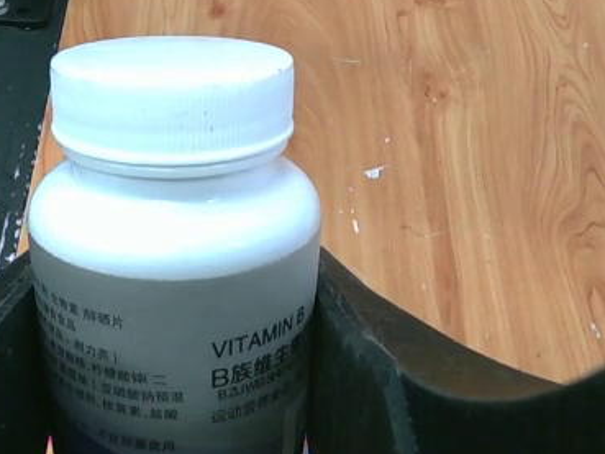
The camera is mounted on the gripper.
Between the white plastic vitamin bottle located at (169, 207) and the spot at pixel (495, 341), the one that comes first in depth is the white plastic vitamin bottle located at (169, 207).
Between the spot at pixel (532, 264) and the spot at pixel (112, 113), the one that comes first in depth is the spot at pixel (112, 113).
The spot at pixel (281, 238) sits 9.6 cm from the camera.
From the lens, the spot at pixel (87, 284) is about 9.0 cm away.
The vector from the spot at pixel (281, 238) to the white plastic vitamin bottle located at (169, 207) has a length of 1.7 cm.
The actual distance between the spot at pixel (212, 145) and the spot at pixel (495, 341) is close to 34.8 cm.
A straight line from the spot at pixel (56, 89) to the spot at pixel (112, 113) would be 1.2 cm long.
The depth of the spot at pixel (56, 89) is 8.9 cm.
